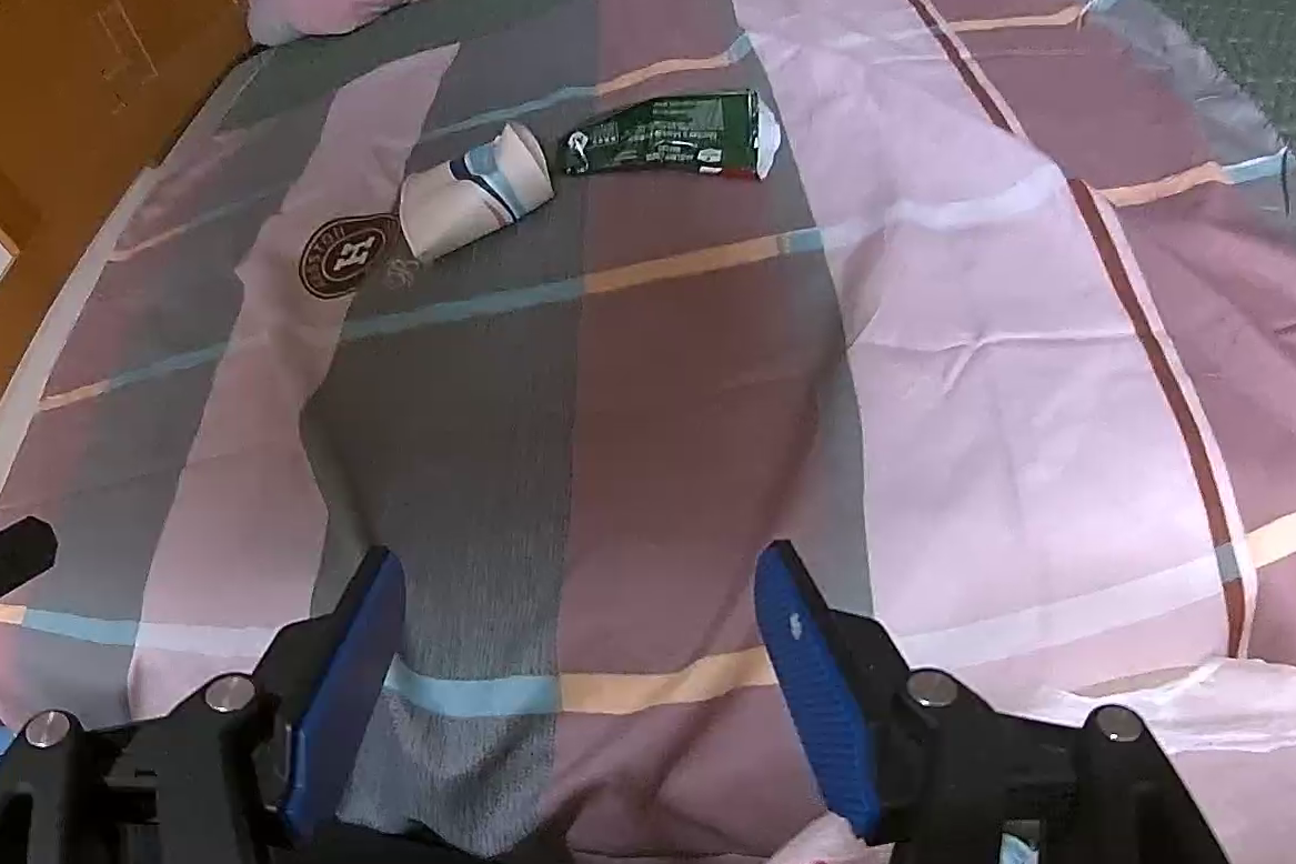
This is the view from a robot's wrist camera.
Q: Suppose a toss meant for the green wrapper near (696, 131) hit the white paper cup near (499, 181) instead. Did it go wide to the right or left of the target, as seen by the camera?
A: Left.
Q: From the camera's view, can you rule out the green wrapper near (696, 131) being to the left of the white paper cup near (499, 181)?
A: Yes.
